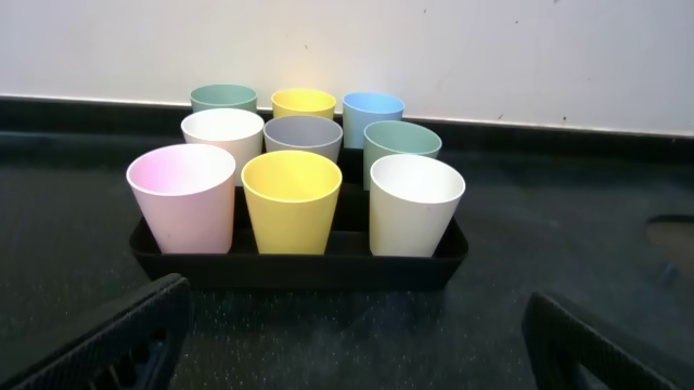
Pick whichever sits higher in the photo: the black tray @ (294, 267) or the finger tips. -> the black tray @ (294, 267)
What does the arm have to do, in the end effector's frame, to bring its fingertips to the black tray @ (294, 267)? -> 46 mm left; 103 mm down; 154 mm forward
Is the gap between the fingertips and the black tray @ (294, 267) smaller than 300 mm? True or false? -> true
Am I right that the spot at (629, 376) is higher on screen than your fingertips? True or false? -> false
